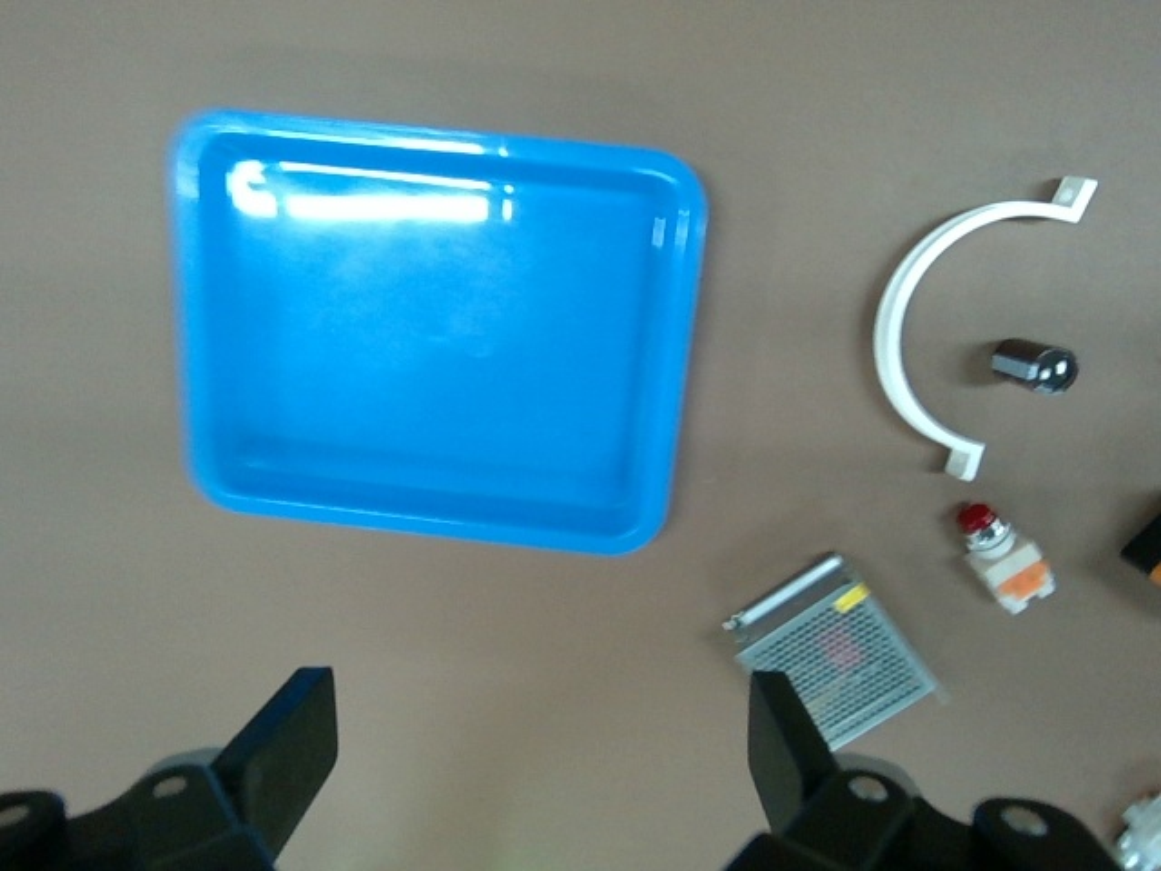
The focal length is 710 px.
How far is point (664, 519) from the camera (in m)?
0.516
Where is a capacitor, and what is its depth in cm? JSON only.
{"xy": [1034, 362], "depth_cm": 42.8}
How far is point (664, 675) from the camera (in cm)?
55.1
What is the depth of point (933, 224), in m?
0.452
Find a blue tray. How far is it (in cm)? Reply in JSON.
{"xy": [670, 362], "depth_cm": 45.8}
